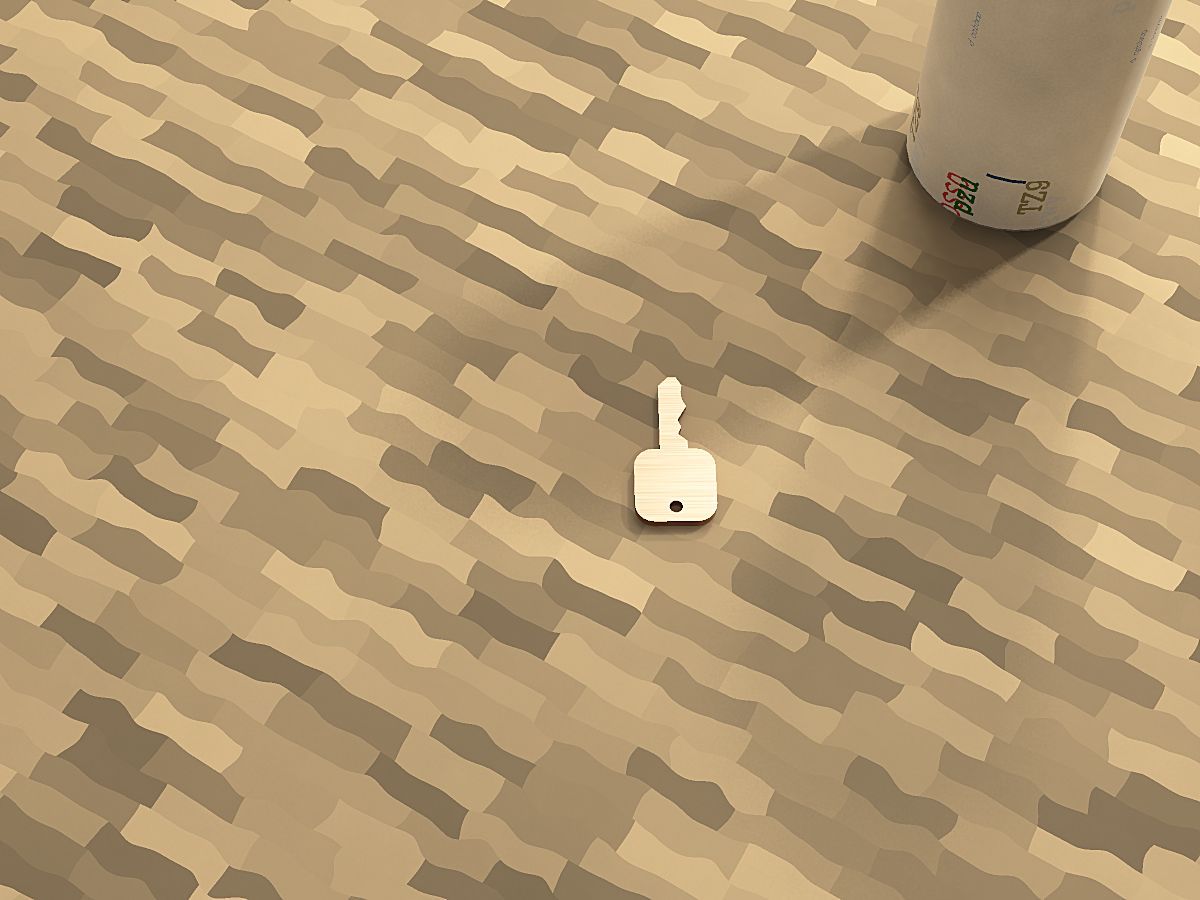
How far away from the viewer does the key at x=674, y=471 sit? Use a full sentence.
Answer: The key at x=674, y=471 lies at roughly 56.8 centimetres from the camera.
Guess how far pixel x=1049, y=178 is from the lens. Use a full sentence.
Answer: The camera sees pixel x=1049, y=178 at a depth of 58.5 centimetres.
Give an estimate of the distance between pixel x=1197, y=524 and the key at x=674, y=471. Use a full sentence.
Answer: Measured point to point, pixel x=1197, y=524 and the key at x=674, y=471 are 15.7 centimetres apart.
How far away from the viewer does pixel x=366, y=220 sit? Use a full sentence.
Answer: From where the picture was taken, pixel x=366, y=220 is about 61.6 centimetres away.
